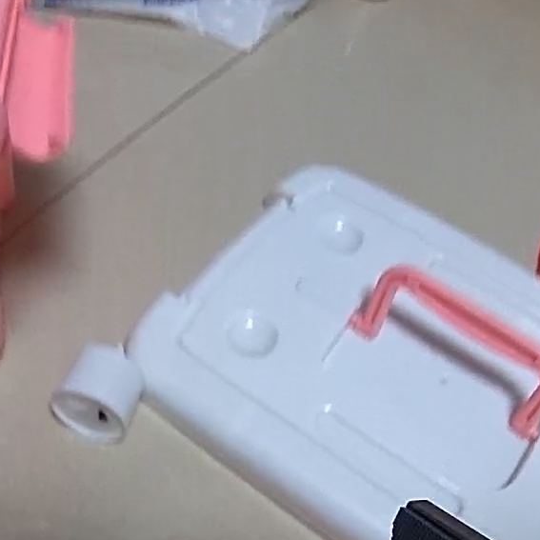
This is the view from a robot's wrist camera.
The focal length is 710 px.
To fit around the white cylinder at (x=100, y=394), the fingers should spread 3 cm.
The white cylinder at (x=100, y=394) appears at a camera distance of 31 cm.
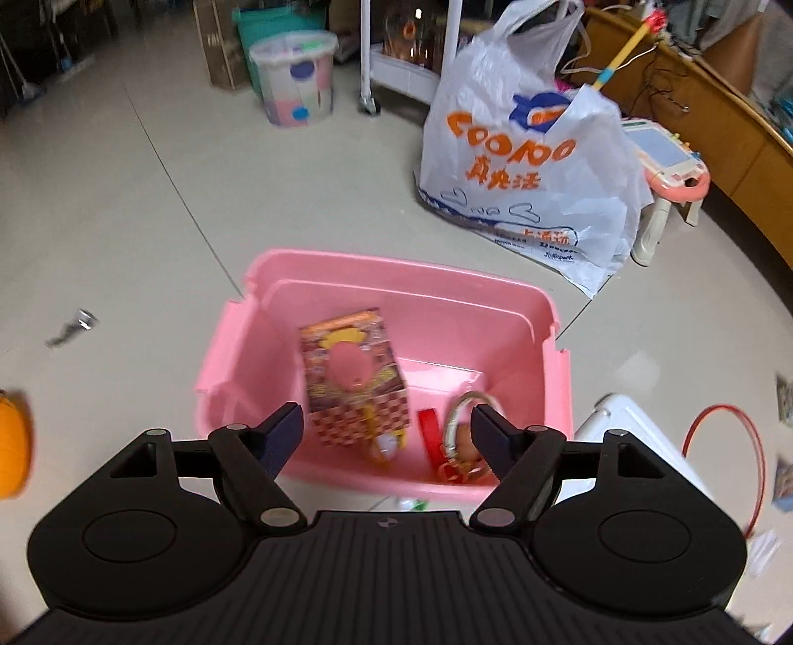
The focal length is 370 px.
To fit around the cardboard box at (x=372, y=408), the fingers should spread 8 cm.
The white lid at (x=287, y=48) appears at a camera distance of 64 cm.
